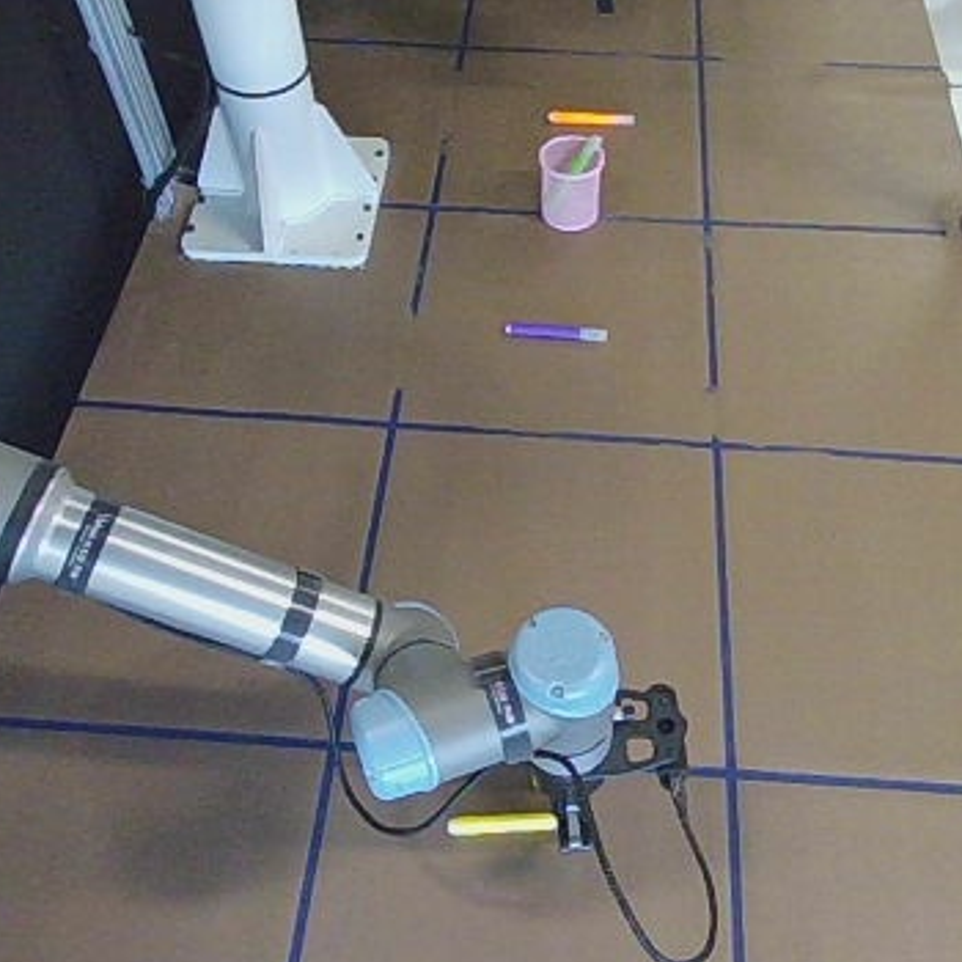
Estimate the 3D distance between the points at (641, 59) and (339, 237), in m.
0.639
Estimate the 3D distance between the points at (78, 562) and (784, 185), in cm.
115.5
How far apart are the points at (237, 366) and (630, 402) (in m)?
0.507
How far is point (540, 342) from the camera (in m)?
1.333
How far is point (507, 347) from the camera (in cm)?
132.5
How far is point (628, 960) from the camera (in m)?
0.915
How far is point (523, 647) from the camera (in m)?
0.713
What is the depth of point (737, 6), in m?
1.788
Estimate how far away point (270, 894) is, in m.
0.943
